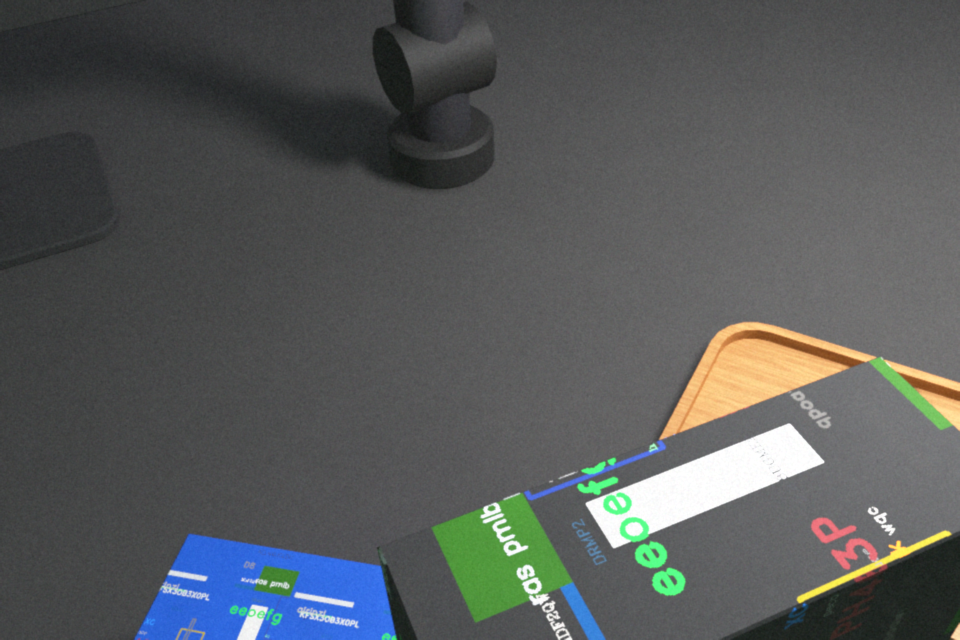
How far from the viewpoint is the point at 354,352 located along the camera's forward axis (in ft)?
2.03

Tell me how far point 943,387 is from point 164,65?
0.77 meters

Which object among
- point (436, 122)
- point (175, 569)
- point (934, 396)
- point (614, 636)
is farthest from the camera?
point (436, 122)

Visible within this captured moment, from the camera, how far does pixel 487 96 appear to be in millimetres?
860

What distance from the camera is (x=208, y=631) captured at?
392 millimetres

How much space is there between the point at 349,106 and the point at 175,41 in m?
0.25

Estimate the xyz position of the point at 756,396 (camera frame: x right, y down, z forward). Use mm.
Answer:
(171, 47, 571)

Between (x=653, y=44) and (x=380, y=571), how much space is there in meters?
0.68

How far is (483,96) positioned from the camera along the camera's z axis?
86.0 cm

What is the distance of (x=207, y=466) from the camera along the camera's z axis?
1.813 feet

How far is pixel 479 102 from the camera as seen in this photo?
853 millimetres

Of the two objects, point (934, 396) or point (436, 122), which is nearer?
point (934, 396)

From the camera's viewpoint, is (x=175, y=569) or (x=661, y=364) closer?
(x=175, y=569)

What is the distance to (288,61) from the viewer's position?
36.54 inches

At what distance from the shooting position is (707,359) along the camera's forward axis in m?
0.58

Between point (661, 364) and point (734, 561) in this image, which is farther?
point (661, 364)

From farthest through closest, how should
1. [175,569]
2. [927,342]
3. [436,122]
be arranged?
[436,122] > [927,342] > [175,569]

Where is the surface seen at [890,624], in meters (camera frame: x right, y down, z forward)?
(0.121, 0.090, 0.271)

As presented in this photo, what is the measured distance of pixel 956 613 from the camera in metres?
0.29

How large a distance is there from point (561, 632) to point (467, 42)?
545 millimetres

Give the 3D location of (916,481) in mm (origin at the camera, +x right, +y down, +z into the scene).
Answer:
(123, 45, 259)

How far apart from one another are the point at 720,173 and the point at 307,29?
0.48 meters
